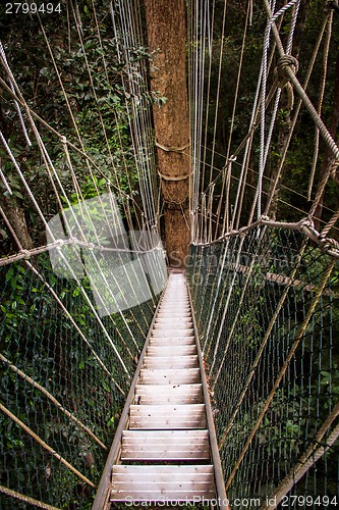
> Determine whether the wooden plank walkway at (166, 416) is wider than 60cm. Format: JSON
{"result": false}
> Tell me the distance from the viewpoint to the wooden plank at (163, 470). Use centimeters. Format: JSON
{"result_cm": 175.3}
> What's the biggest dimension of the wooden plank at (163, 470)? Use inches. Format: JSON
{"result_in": 14.8}
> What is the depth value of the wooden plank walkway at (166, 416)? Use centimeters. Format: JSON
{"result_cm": 205.4}
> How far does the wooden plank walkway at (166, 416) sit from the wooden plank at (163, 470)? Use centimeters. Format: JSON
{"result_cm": 31.7}
